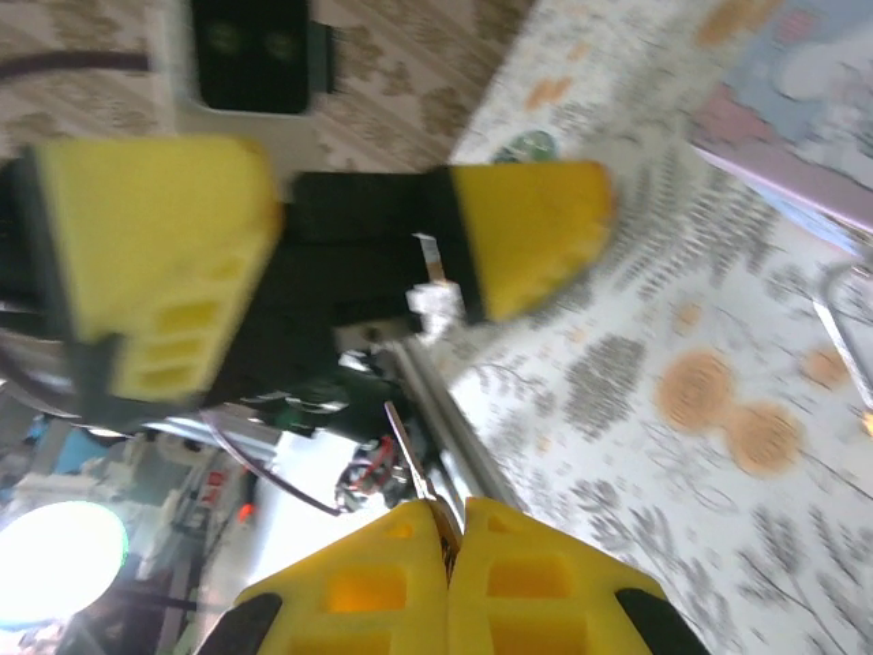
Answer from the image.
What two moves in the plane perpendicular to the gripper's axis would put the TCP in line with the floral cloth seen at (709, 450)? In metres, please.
0.118 to the right, 0.076 down
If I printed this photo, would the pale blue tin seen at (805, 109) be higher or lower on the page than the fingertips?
higher
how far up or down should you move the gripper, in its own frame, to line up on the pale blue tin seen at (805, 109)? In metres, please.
0.063 up
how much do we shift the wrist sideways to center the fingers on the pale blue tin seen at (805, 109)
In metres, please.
0.118 to the right
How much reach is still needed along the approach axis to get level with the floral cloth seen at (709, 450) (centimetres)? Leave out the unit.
11.7
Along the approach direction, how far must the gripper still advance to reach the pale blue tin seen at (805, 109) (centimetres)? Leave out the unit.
11.4
